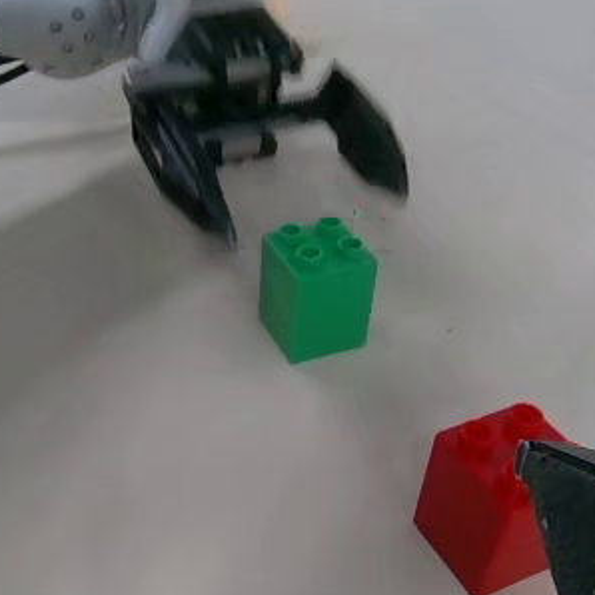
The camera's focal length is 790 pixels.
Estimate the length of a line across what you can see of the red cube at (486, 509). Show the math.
Actual span ≈ 5.1 cm
Opposite edges: (469, 594), (507, 408)
Apparent span = √((507 - 469)² + (594 - 408)²) = 190 px
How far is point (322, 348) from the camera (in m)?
0.284
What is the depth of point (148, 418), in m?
0.264
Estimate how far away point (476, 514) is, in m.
0.199
